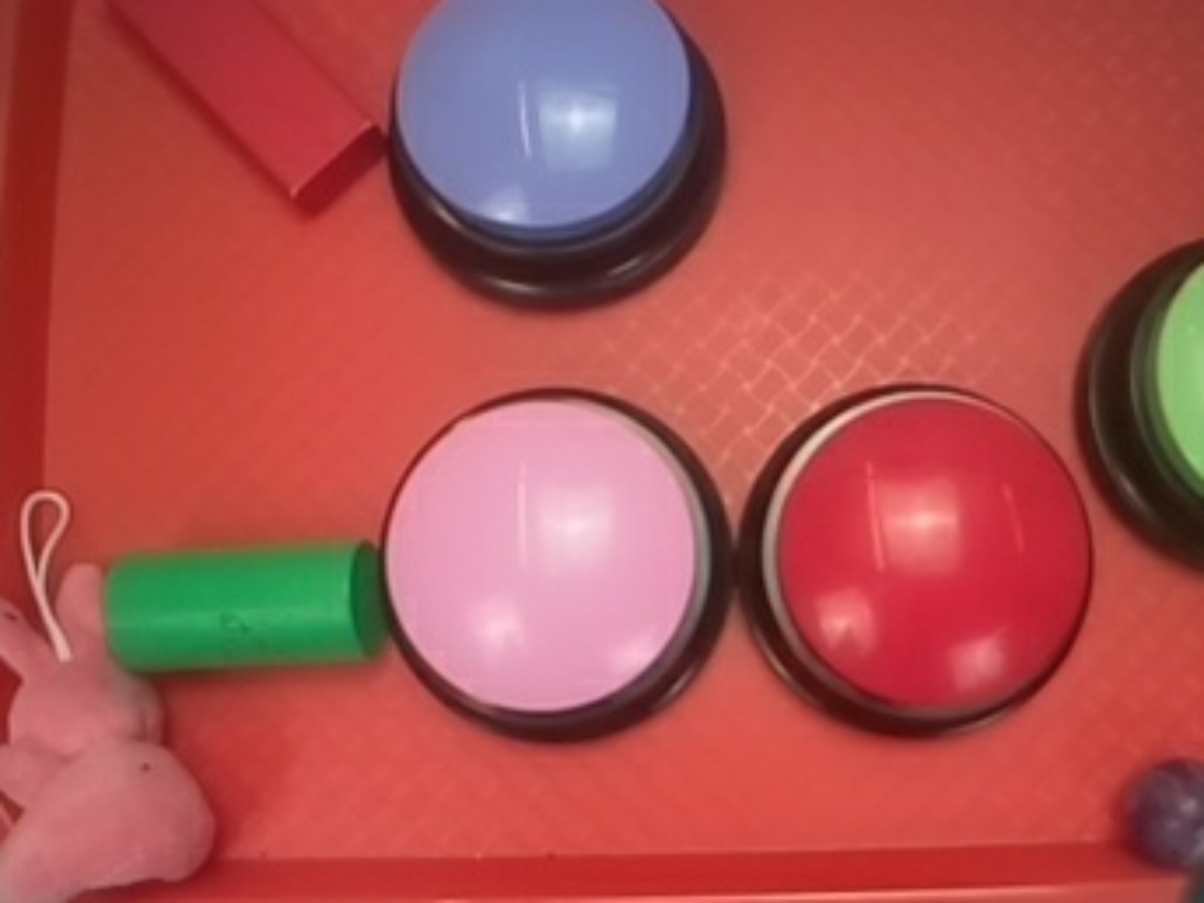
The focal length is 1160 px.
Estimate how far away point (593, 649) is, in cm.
25.8
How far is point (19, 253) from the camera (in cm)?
28.6
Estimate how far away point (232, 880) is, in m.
0.279
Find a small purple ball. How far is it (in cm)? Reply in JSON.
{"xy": [1184, 799], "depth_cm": 28.1}
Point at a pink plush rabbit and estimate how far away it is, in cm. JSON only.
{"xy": [89, 764], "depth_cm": 25.1}
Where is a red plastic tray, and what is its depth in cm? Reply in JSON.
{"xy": [1093, 36], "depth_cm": 30.9}
